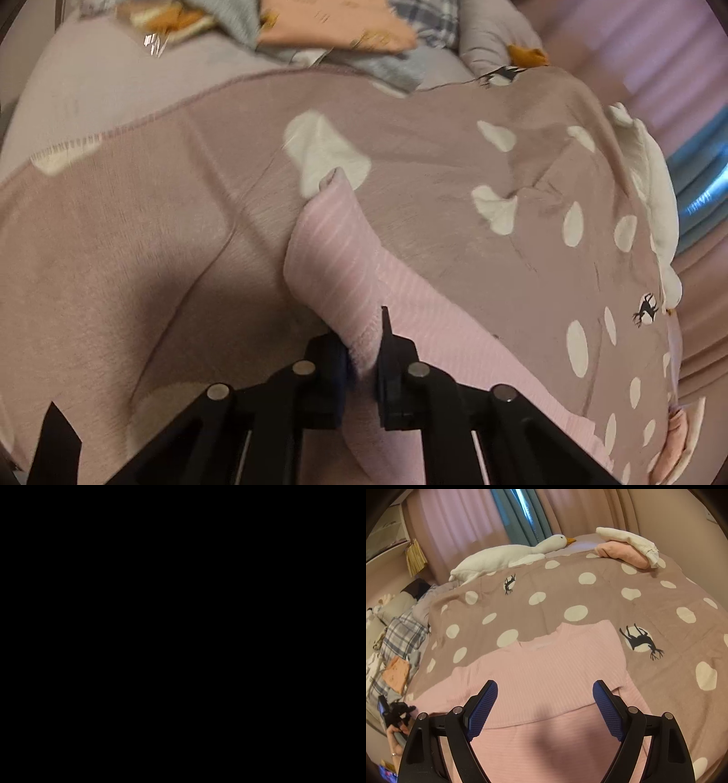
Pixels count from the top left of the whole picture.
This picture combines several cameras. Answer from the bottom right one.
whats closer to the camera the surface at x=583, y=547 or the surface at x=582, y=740 surface at x=582, y=740
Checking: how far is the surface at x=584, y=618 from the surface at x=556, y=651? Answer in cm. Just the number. 12.1
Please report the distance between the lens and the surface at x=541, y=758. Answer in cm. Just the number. 15.3
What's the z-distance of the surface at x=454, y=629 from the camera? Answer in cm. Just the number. 52.6
